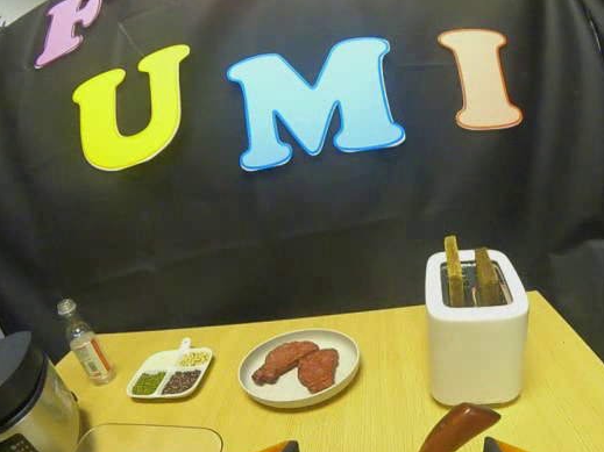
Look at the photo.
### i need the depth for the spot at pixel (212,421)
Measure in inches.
19.0 in

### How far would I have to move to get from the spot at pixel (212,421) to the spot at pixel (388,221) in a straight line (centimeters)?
57.7 cm

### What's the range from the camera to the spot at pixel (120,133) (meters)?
0.838 m

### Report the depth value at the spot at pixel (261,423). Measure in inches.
17.9 in

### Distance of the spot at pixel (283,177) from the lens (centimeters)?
82.3 cm

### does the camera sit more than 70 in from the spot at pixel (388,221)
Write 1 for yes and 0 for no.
0

